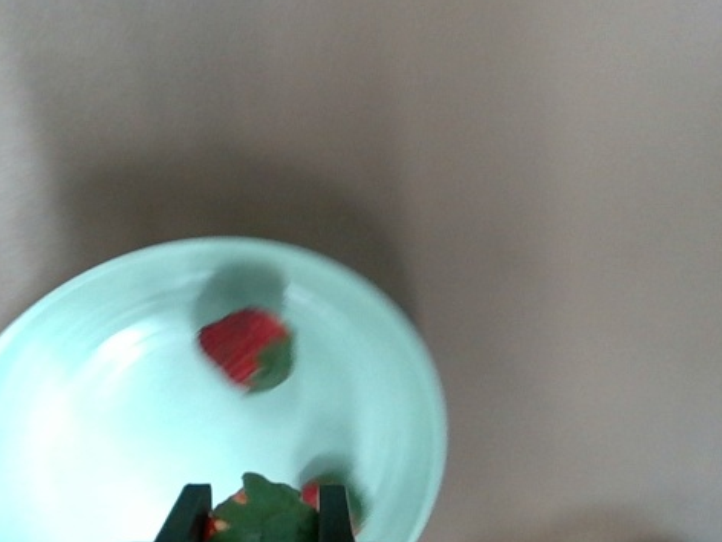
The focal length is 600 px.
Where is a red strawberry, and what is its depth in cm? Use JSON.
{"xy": [251, 345], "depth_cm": 22.2}
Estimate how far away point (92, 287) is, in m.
0.210
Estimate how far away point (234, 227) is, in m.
0.235
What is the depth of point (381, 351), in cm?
25.7
